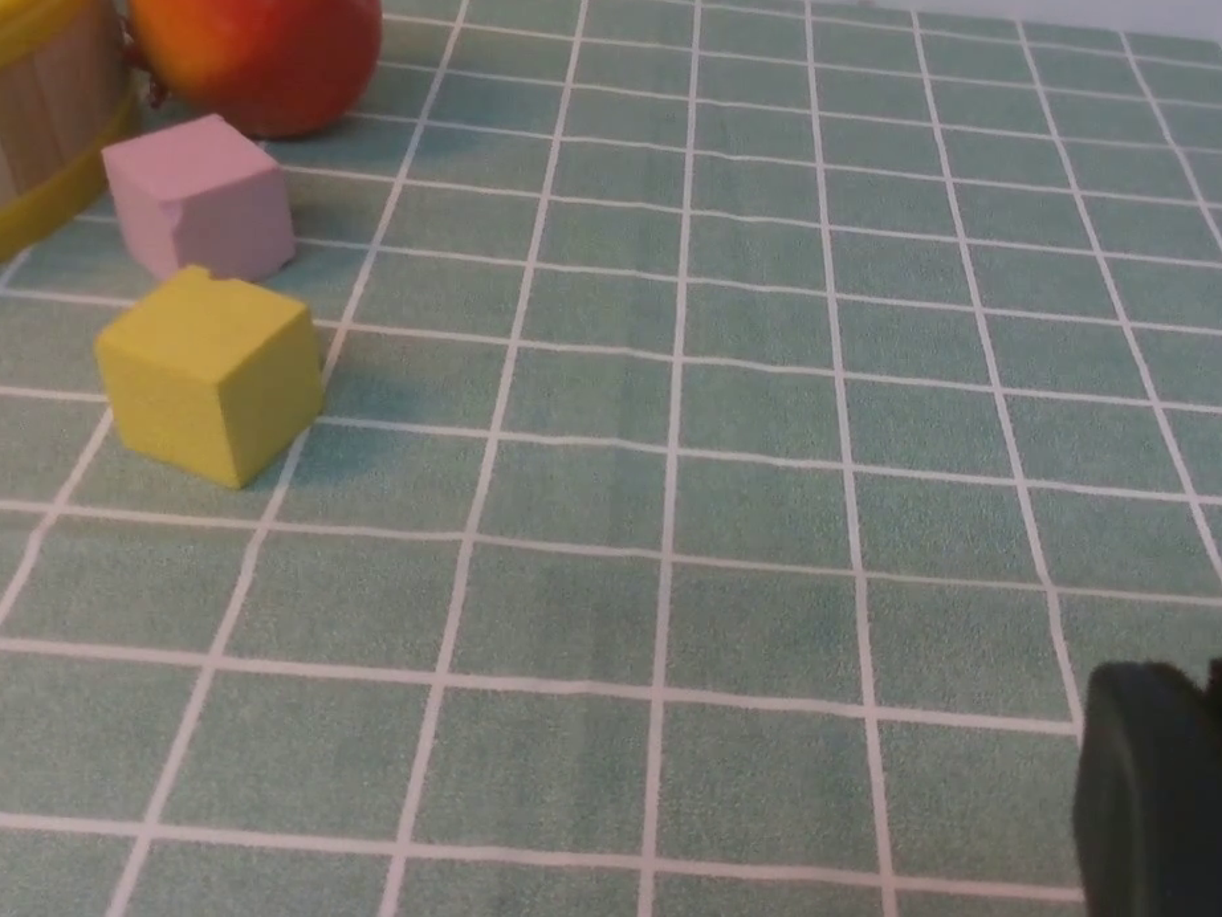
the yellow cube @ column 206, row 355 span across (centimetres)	5.4
